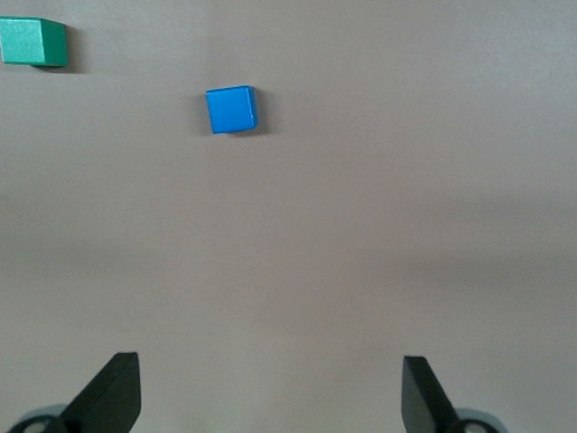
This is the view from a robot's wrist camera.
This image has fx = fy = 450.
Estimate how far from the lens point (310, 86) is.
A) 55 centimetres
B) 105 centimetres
A) 55 centimetres
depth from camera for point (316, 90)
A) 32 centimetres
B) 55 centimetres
B) 55 centimetres
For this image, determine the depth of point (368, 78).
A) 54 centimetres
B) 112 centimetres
A) 54 centimetres
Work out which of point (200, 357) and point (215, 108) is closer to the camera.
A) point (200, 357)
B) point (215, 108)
B) point (215, 108)
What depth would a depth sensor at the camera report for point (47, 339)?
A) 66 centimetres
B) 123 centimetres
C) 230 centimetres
A) 66 centimetres
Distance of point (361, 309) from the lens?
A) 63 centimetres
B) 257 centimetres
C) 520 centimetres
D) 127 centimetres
A) 63 centimetres
